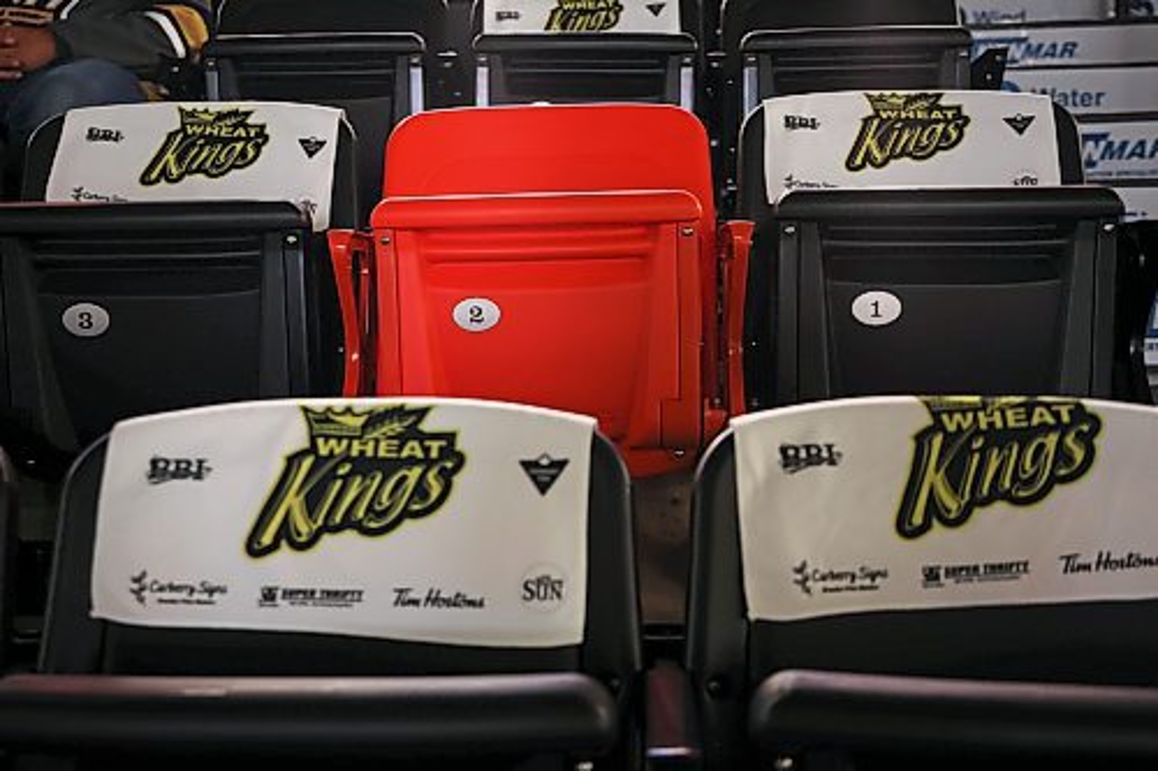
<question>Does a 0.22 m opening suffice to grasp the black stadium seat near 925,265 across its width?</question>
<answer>no</answer>
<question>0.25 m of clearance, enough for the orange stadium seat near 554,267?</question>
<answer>no</answer>
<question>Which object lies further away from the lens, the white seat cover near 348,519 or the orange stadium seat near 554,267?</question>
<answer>the orange stadium seat</answer>
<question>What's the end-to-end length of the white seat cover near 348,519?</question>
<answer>0.43 m</answer>
